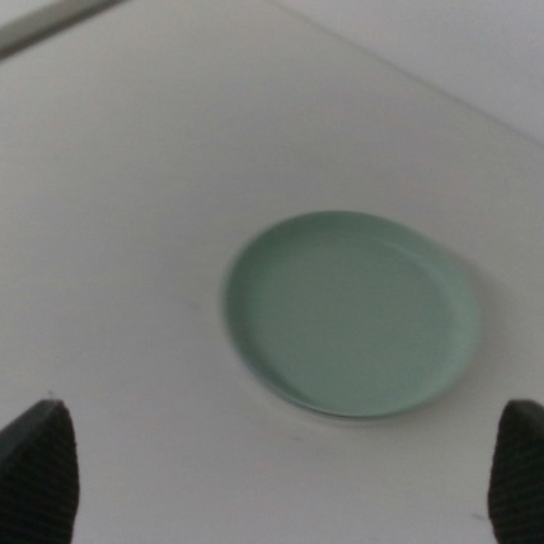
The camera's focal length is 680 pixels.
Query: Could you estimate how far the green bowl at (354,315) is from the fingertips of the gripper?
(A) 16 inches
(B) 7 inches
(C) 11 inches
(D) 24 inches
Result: (A) 16 inches
